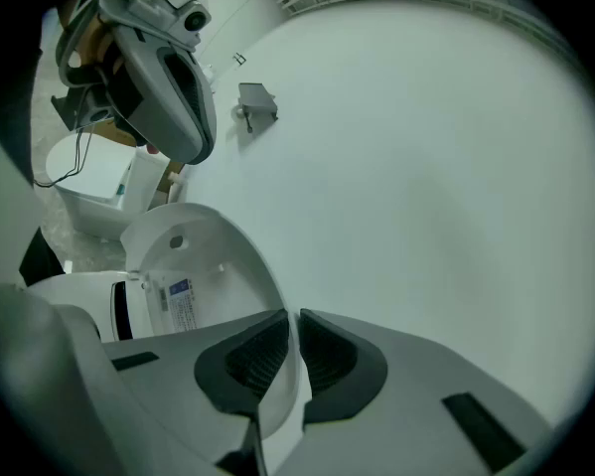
Between point (194, 171) and point (326, 110), which is further from where the shot was taken?
Point (194, 171)
From the camera, how far is point (238, 136)? Measure in inches.
18.4in
Is it the case that point (282, 257) is closer to the camera than point (352, 204)? Return a boolean.
False
Please verify whether the lens is less than 20in from point (296, 283). Return a boolean.
True
